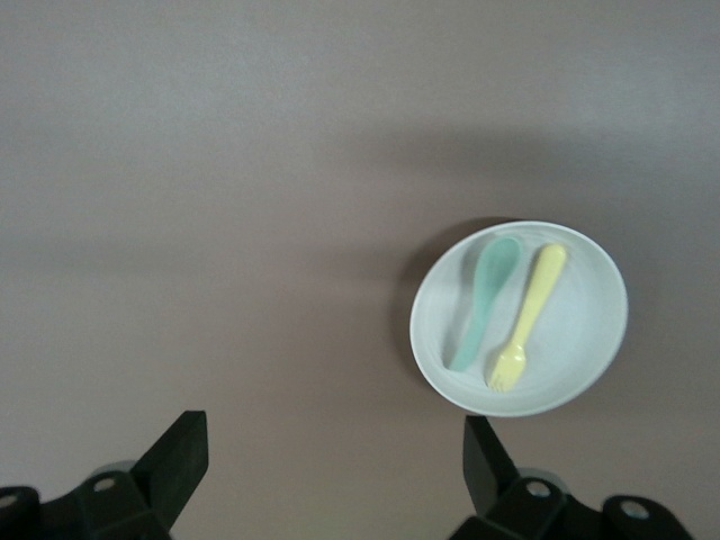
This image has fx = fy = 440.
<question>What's the difference between how far point (91,54) is and how far point (487,518) is from the camera in cm? Number only.</question>
<answer>26.1</answer>
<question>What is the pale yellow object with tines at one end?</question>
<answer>A fork</answer>
<question>Please estimate how far the spoon at (484,302) lies from the fork at (528,318). Use cm. Number only.</question>
<answer>5.0</answer>
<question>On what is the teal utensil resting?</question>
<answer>A white plate</answer>
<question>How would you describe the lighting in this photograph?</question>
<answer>The lighting is dim and soft, with faint shadows on the surface.</answer>
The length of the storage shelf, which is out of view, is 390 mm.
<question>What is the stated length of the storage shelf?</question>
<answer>390 mm</answer>
<question>Quick one: the fork at (528,318) nearer the lens than point (19,505)? (Y/N)</question>
<answer>N.</answer>
